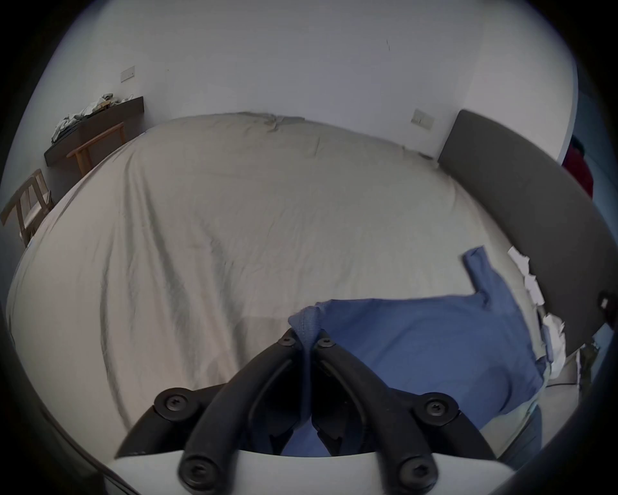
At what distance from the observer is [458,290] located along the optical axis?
0.27 m

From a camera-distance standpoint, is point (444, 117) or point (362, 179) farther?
point (444, 117)

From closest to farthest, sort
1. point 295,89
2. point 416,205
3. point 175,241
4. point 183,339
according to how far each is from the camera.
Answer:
point 183,339 < point 175,241 < point 416,205 < point 295,89

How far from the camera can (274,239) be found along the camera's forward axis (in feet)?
0.88

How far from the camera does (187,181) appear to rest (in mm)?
333

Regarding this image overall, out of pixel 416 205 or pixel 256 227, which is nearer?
pixel 256 227

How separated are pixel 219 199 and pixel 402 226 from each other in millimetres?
376

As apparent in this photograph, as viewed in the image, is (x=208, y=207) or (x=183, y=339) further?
(x=208, y=207)

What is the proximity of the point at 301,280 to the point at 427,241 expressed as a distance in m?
0.30

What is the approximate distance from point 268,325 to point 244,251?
108mm

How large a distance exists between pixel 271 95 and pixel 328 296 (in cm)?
118.3

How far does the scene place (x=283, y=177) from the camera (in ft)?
1.31

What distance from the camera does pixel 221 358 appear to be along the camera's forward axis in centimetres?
15.0

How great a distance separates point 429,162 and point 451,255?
984 millimetres

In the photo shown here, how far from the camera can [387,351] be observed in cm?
18.0

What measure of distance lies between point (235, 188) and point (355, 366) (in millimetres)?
366

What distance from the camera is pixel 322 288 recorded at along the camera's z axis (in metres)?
0.23

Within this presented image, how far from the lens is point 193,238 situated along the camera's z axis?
0.24 m

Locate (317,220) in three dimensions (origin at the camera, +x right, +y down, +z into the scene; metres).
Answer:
(0.014, -0.049, 0.317)

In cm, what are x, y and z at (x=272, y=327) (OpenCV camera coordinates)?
(-4.0, 8.6, 18.5)

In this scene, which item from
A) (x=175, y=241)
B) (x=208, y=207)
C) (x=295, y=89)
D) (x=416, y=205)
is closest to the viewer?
(x=175, y=241)

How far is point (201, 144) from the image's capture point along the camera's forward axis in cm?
49.3

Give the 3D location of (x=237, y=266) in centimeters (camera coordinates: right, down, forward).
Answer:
(-9.4, 2.3, 22.6)
